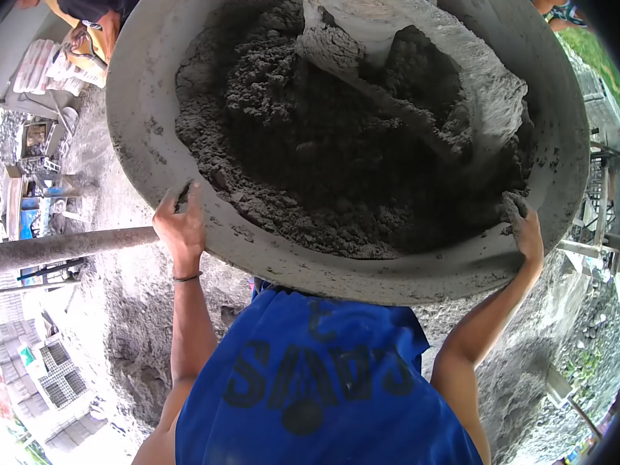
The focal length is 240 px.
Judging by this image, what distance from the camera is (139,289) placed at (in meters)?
1.601

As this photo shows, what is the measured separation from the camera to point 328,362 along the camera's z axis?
20.9cm

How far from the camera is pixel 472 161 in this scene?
50.5 cm

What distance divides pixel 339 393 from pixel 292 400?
0.138 feet

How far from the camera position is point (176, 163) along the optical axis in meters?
0.559

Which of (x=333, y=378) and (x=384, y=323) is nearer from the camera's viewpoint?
(x=333, y=378)

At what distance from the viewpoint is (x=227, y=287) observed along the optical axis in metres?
1.503

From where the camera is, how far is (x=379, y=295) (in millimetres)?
339

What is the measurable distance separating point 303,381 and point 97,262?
2.515m

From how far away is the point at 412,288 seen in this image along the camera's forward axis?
14.31 inches

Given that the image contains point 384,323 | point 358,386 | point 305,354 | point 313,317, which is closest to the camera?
point 358,386

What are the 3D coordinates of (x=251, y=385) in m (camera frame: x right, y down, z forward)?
(-0.048, 0.131, 0.171)

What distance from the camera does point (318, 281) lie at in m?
0.361

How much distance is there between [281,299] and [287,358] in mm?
111

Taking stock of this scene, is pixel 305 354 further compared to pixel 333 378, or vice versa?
pixel 305 354

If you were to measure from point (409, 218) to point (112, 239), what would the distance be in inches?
31.91

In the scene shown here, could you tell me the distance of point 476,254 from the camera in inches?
18.57

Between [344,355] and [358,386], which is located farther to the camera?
[344,355]

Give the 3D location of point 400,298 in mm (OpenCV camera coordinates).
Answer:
(136, 97, 333)

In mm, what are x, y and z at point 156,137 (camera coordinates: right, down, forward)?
(-411, -265, 520)

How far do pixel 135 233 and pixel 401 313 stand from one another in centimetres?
51.2

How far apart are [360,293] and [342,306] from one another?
61 mm

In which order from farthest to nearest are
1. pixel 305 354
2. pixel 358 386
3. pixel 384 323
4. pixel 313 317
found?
pixel 384 323, pixel 313 317, pixel 305 354, pixel 358 386
